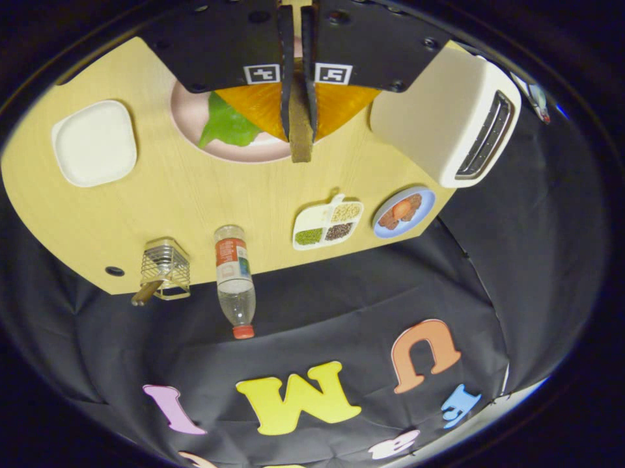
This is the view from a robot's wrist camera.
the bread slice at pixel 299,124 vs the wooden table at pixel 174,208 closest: the bread slice
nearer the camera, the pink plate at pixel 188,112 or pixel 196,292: the pink plate at pixel 188,112
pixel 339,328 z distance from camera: 63.6 centimeters
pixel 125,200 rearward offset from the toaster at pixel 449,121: 10.2 centimeters
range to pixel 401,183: 43.7 centimeters
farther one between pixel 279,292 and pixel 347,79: pixel 279,292
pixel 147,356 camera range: 43.3 centimeters
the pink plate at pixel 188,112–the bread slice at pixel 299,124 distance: 17.0 centimeters
